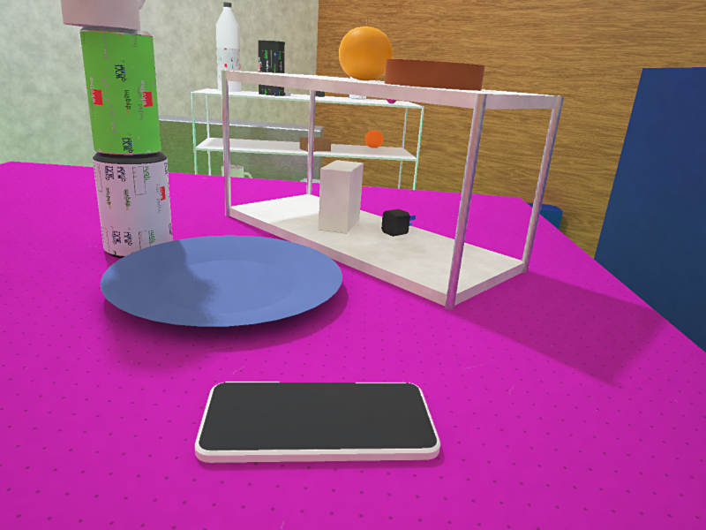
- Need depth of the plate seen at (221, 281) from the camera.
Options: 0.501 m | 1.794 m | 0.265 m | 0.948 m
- 0.501 m
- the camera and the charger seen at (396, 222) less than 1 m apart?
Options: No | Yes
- Yes
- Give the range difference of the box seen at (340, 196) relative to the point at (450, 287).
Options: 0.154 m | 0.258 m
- 0.154 m
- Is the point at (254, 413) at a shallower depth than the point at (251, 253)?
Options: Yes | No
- Yes
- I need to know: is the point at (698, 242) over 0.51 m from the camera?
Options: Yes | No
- Yes
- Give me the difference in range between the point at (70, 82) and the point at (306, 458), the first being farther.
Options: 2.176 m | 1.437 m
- 2.176 m
